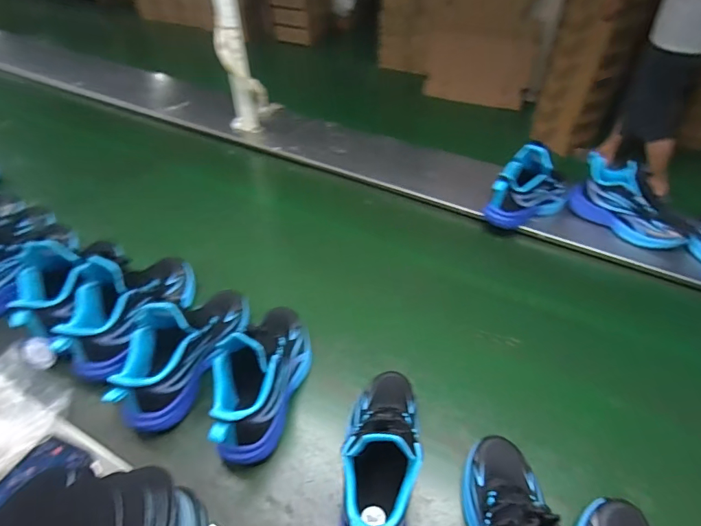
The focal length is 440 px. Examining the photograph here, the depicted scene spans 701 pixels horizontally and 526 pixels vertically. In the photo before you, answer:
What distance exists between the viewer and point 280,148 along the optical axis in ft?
4.01

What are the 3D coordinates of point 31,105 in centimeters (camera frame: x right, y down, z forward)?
(-99.0, -48.2, 147.8)

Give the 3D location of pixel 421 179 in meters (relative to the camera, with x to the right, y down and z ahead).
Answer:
(0.190, -0.214, 1.159)

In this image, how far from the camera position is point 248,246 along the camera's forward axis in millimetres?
1131

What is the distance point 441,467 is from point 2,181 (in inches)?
47.97

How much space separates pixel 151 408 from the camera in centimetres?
60.1

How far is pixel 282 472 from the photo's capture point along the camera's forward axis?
0.58m

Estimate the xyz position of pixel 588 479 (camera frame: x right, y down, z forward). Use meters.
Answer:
(0.330, 0.300, 0.561)

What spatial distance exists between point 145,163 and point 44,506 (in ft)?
3.53

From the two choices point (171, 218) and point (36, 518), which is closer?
point (36, 518)

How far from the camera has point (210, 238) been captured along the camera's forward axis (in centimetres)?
117.3

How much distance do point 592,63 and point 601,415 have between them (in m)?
2.26

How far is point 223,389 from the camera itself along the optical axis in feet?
1.90

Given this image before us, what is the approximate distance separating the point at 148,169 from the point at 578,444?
1275 mm

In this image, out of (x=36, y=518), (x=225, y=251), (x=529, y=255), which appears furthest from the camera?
(x=225, y=251)

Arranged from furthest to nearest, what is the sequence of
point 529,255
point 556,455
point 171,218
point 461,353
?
point 171,218
point 529,255
point 461,353
point 556,455

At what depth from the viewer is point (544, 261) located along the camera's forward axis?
907mm

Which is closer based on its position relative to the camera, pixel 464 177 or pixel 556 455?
pixel 556 455

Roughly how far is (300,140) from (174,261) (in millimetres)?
597

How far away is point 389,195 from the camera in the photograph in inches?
44.63

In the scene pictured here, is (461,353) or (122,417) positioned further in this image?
(461,353)

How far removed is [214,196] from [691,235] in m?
1.19

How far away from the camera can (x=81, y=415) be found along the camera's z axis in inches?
24.50
